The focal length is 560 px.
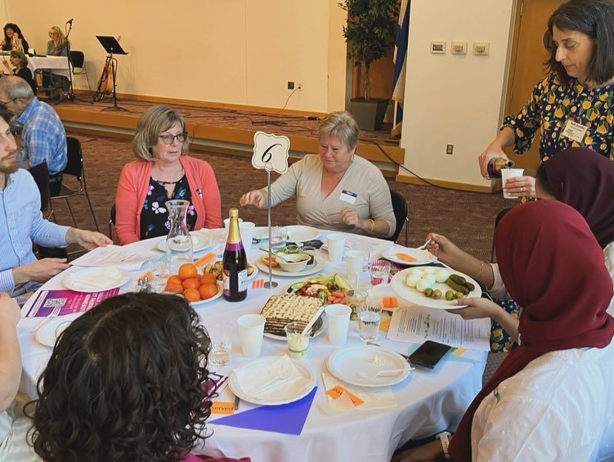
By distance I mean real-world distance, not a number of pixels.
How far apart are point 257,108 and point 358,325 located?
7707 mm

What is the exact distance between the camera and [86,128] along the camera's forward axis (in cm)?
932

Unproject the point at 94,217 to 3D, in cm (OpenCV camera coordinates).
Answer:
(-185, -11, 491)

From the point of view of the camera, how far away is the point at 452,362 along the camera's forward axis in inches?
62.0

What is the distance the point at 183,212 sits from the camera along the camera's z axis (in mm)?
2106

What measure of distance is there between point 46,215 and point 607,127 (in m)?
4.54

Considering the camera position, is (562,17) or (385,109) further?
(385,109)

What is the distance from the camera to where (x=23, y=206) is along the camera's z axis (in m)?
2.49

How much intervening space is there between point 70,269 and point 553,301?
170cm

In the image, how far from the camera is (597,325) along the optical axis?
3.98 ft

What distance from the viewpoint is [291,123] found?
8103 millimetres

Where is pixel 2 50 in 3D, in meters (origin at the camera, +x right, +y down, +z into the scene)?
(-5.59, -3.31, 10.31)

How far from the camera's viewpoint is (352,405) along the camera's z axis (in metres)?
1.38

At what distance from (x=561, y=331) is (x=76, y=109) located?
9.41m

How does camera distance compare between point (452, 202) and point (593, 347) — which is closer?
point (593, 347)

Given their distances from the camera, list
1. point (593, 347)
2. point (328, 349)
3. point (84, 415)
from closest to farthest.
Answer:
point (84, 415) → point (593, 347) → point (328, 349)

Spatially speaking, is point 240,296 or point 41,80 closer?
point 240,296

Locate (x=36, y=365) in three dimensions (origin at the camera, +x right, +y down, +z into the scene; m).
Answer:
(-0.74, 0.37, 1.55)

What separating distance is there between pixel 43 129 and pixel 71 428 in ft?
12.6

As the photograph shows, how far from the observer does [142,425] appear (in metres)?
0.89

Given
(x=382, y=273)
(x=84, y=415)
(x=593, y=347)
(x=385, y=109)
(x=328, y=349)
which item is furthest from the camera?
(x=385, y=109)

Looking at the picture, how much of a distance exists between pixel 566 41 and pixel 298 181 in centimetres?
141

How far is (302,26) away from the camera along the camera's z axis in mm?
8183
